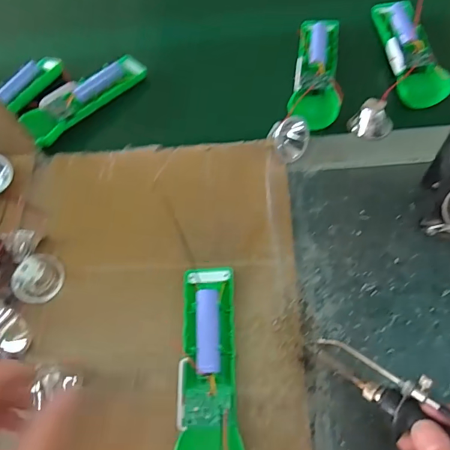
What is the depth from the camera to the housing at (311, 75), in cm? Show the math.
Edges: (330, 19), (310, 131)
True size across the view ≈ 12.5 cm
Size in the image = √((330 − 310)² + (131 − 19)²) = 114 px
Focal length ≈ 400 px
Depth = focal length × true size / size in the image = 400 × 12.5 / 114 = 43.9 cm
